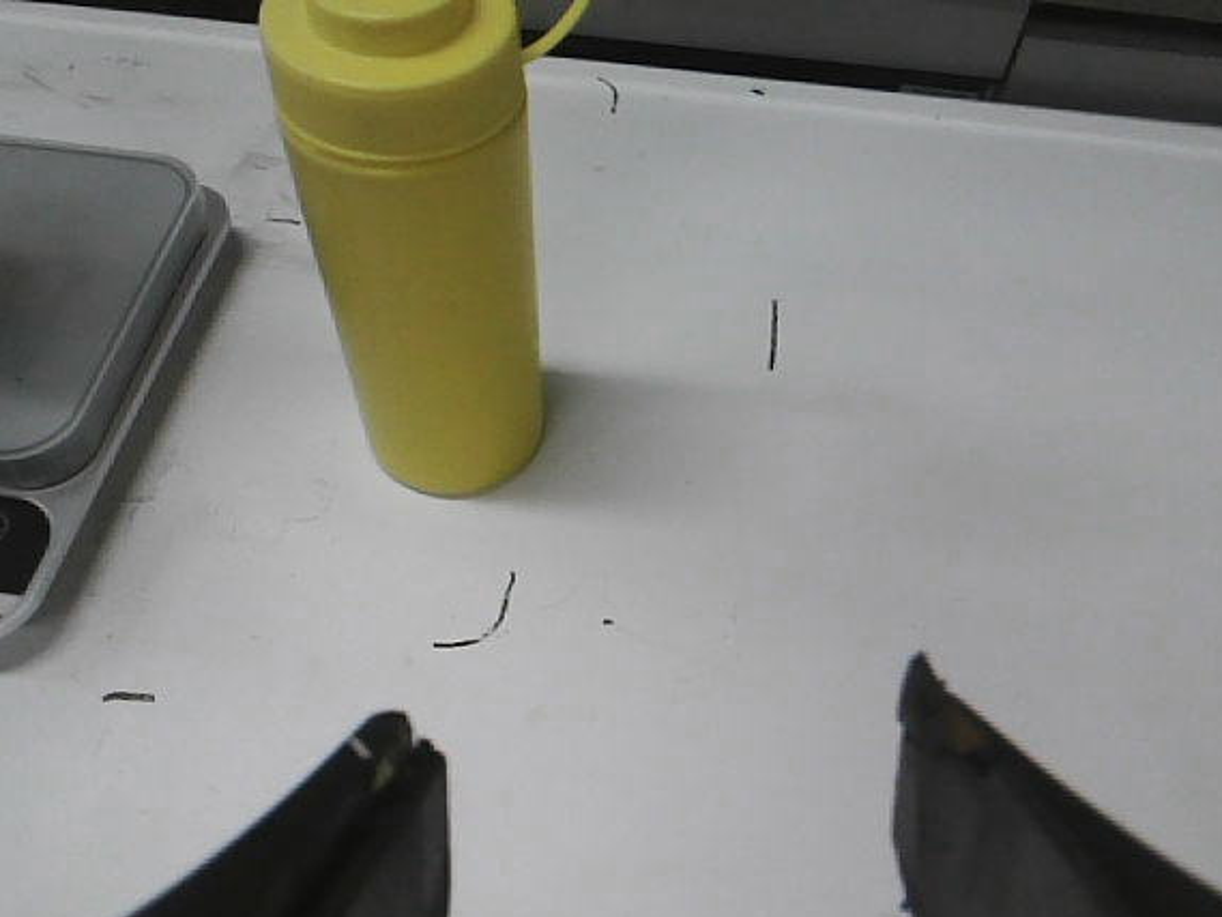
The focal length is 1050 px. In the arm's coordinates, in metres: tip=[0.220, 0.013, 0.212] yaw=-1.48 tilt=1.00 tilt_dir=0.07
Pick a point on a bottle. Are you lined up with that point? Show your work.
Bottle: at (411, 258)
Spot straight below the gripper: below the picture
Offset right in the picture ≈ -0.063 m
Offset up in the picture ≈ 0.172 m
Picture right, in the arm's axes = (cos(yaw), sin(yaw)) = (cos(-1.48), sin(-1.48)) = (0.091, -0.996)
Picture up, in the arm's axes = (-sin(yaw), cos(yaw)) = (0.996, 0.091)
Move = offset right * picture right + offset up * picture up = -0.063 * (0.091, -0.996) + 0.172 * (0.996, 0.091) = (0.166, 0.078) m
Goal = tip + move = (0.220, 0.013) + (0.166, 0.078) = (0.386, 0.091) m
Distance to move = sqrt(0.166^2 + 0.078^2) = 0.183 m
Lined up (within 0.02 m)? 0.183 >= 0.02, so no
